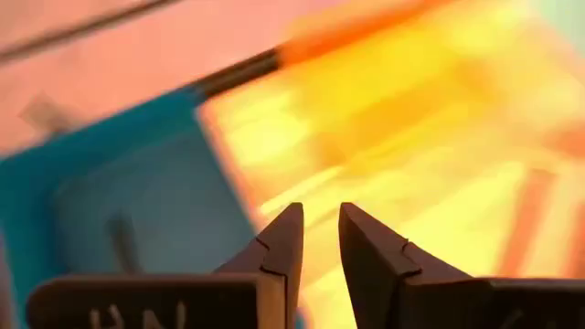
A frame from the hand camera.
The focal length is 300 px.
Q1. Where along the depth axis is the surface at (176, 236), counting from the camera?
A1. Its depth is about 0.302 metres.

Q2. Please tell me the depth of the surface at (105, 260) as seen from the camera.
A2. It's about 0.288 metres away.

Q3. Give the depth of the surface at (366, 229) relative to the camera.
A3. Depth: 0.081 metres.

